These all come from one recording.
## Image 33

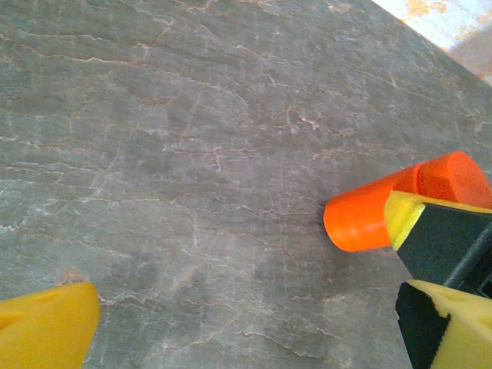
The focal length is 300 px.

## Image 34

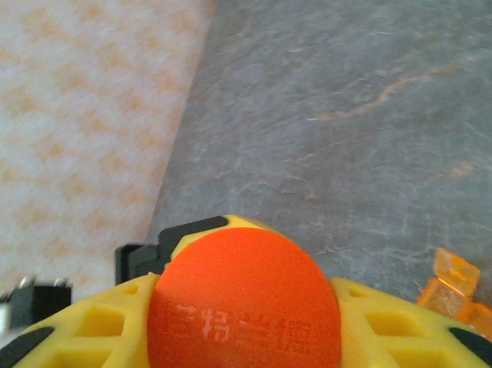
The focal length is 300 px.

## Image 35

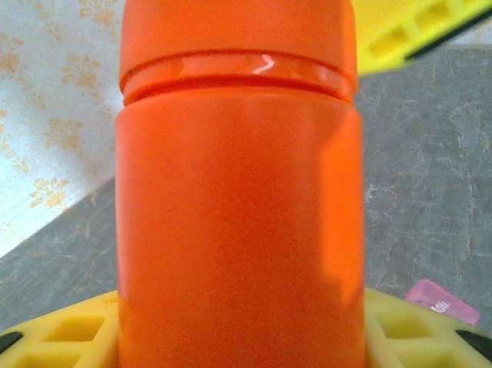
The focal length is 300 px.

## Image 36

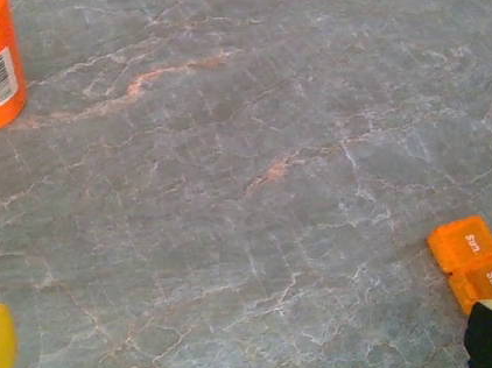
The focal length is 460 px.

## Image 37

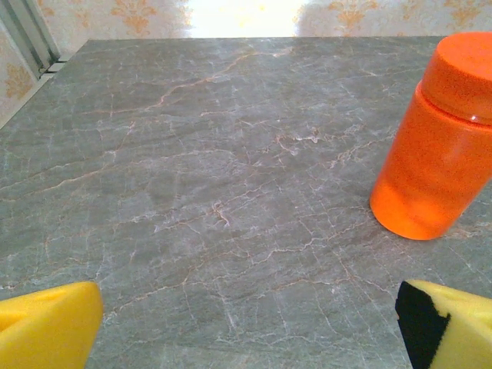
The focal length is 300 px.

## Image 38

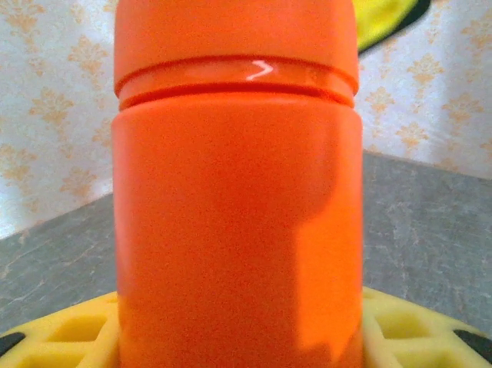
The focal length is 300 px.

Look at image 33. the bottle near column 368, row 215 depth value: 22.2 cm
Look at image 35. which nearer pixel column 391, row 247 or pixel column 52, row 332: pixel column 52, row 332
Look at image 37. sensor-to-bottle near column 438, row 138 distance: 14.1 cm
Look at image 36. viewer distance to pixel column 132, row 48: 32.9 cm
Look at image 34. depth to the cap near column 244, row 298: 7.2 cm
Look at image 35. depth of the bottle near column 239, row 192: 5.0 cm
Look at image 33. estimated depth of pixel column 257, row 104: 29.1 cm
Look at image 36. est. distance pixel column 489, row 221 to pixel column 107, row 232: 27.7 cm
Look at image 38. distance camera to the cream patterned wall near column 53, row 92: 43.4 cm
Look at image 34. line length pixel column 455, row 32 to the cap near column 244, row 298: 33.7 cm
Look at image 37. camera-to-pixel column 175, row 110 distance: 30.0 cm
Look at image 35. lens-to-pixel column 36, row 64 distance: 40.0 cm
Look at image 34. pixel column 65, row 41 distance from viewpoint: 57.1 cm
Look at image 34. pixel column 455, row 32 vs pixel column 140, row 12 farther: pixel column 140, row 12
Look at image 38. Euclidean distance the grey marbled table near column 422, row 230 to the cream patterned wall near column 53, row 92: 54.2 cm
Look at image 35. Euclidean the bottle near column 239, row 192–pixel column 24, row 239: 52.3 cm
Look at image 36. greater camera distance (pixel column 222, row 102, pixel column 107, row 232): pixel column 222, row 102
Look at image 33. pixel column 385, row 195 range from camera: 21.0 cm
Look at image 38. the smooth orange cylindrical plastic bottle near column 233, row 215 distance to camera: 4.9 cm
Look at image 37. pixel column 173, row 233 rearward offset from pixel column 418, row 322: 12.0 cm
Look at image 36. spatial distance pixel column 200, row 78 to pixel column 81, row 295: 17.2 cm
